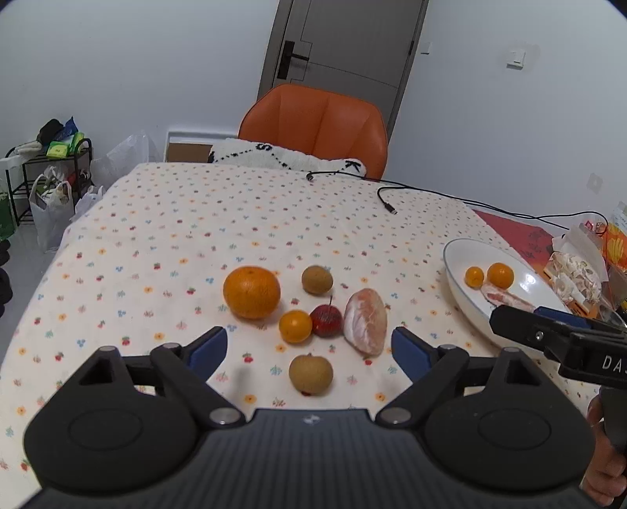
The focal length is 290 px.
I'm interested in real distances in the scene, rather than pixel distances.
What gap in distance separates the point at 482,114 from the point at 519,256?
0.95m

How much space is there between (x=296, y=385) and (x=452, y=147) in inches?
56.68

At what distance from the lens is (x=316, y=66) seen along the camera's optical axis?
4.609 ft

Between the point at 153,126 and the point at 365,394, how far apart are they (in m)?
1.76

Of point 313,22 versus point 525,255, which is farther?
point 313,22

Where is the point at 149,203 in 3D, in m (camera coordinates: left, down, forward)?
(0.208, -0.074, 0.327)

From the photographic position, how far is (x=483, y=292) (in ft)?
1.02

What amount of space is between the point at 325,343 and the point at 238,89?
5.318ft

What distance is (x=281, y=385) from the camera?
0.18 m

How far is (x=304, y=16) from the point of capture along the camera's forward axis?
1.19m

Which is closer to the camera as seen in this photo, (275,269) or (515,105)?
(275,269)

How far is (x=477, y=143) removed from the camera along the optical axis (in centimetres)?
109.2

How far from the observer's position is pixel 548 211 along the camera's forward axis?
2.544 feet

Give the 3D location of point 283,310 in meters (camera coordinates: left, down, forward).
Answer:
(0.023, 0.040, 0.238)

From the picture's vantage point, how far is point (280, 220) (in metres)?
0.36

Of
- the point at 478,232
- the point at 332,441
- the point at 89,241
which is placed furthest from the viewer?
the point at 478,232

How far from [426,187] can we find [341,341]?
143.2 cm

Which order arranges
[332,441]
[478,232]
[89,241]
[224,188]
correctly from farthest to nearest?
1. [478,232]
2. [224,188]
3. [89,241]
4. [332,441]

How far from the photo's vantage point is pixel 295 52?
132.5 cm

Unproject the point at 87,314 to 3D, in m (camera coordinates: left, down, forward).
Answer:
(0.175, 0.041, 0.176)

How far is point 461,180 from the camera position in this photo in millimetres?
1212

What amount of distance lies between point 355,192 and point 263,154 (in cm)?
41.1

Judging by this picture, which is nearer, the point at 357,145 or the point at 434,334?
the point at 434,334
